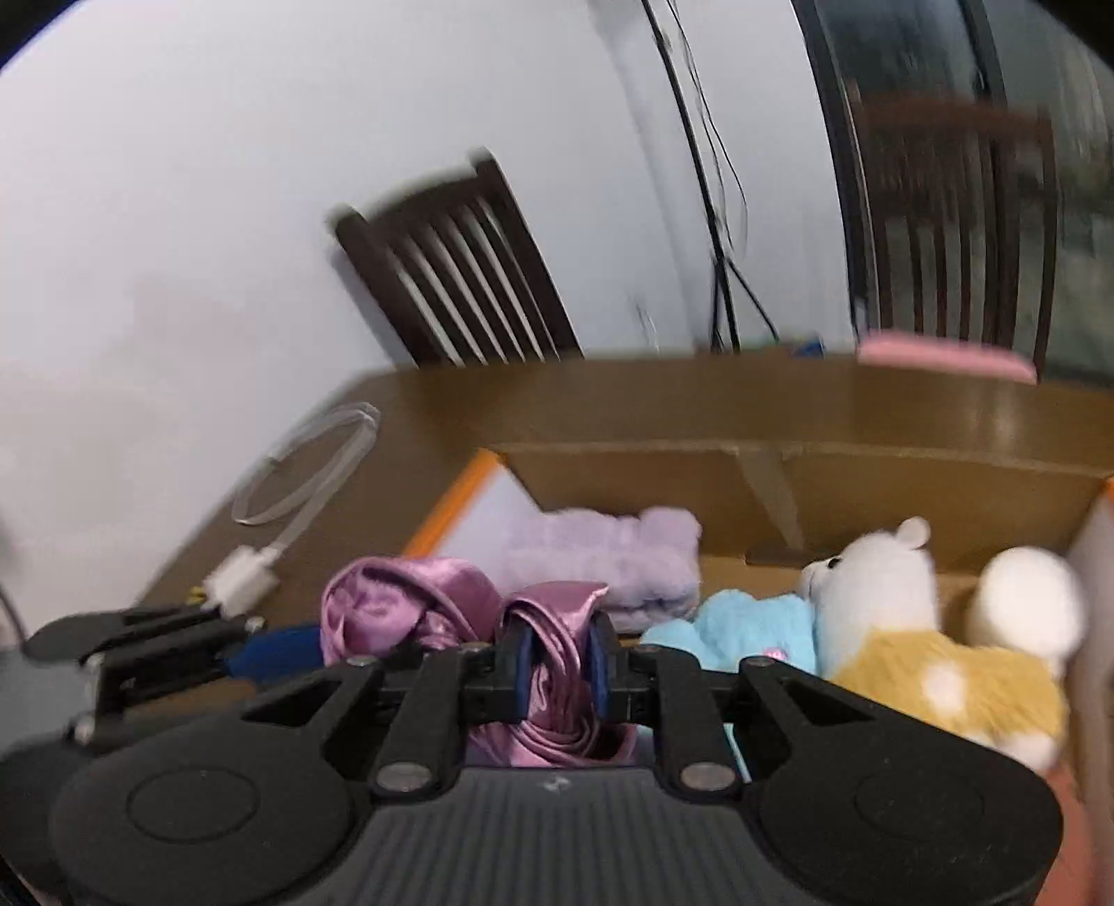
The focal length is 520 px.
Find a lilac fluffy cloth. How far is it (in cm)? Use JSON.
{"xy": [613, 558], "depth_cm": 24.1}
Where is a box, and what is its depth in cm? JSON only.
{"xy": [627, 474], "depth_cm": 26.2}
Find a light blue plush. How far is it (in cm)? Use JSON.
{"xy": [752, 628], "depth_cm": 18.1}
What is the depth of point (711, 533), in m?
0.261
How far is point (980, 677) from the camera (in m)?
0.123
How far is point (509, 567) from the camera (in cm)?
25.9
